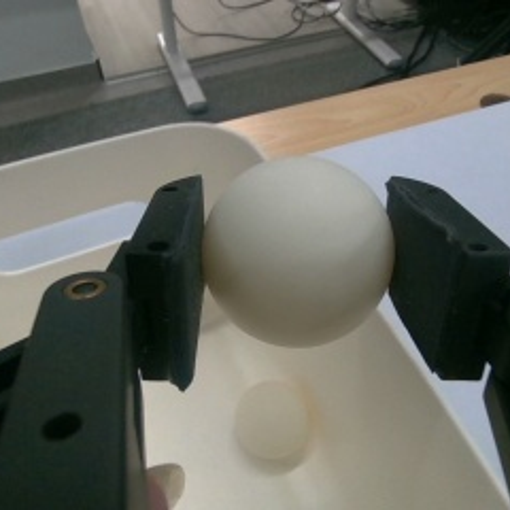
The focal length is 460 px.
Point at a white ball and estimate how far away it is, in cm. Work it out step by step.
Pixel: (298, 239)
Endpoints: (205, 251), (392, 251)
Size in the image = 392 - 205 = 187 px
Physical size ≈ 4.2 cm
Distance = focal length * physical size / size in the image = 460 * 4.2 / 187 = 10.3 cm
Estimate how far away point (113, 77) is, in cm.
174.5
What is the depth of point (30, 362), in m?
0.061
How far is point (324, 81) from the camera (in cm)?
175.4
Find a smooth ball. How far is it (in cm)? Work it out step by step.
Pixel: (270, 415)
Endpoints: (272, 381), (272, 460)
Size in the image = 460 - 381 = 79 px
Physical size ≈ 4.4 cm
Distance = focal length * physical size / size in the image = 460 * 4.4 / 79 = 25.6 cm
